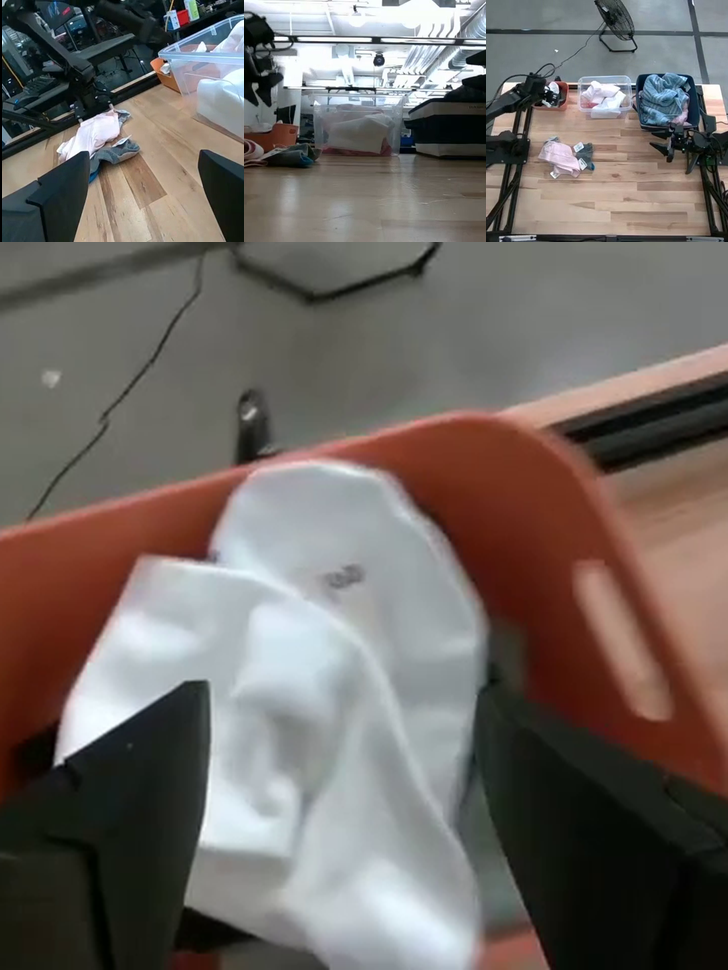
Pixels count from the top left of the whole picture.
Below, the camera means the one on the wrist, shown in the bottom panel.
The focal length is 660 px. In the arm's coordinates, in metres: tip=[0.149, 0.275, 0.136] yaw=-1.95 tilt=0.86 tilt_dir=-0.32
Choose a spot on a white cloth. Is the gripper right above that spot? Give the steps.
White cloth: at (322, 688)
Where the gripper would land: (343, 810)
Offset right in the picture ≈ -0.004 m
Offset up in the picture ≈ 0.029 m
Picture right, in the arm's axes = (cos(yaw), sin(yaw)) = (cos(-1.95), sin(-1.95)) = (-0.370, -0.929)
Picture up, in the arm's axes = (-sin(yaw), cos(yaw)) = (0.929, -0.370)
Move = offset right * picture right + offset up * picture up = -0.004 * (-0.370, -0.929) + 0.029 * (0.929, -0.370) = (0.028, -0.007) m
Goal = tip + move = (0.149, 0.275) + (0.028, -0.007) = (0.177, 0.268) m
Length of the move = sqrt(0.028^2 + (-0.007)^2) = 0.029 m
Lined up (within 0.02 m)? 0.029 >= 0.02, so no
